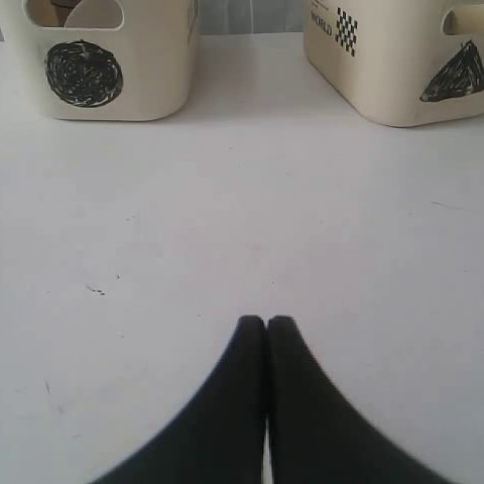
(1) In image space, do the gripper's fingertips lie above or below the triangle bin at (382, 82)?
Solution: The gripper's fingertips appear below the triangle bin at (382, 82) in the picture.
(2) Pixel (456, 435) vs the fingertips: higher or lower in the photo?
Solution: In the photo, pixel (456, 435) appears lower than the fingertips.
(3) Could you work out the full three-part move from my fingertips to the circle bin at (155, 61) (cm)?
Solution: 9.3 cm to the left, 4.9 cm up and 36.1 cm forward in the gripper frame.
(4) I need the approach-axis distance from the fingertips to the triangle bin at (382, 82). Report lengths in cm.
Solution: It's 37.0 cm.
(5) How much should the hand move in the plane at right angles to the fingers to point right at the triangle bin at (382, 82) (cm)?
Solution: 11.1 cm to the right and 3.0 cm up, roughly.
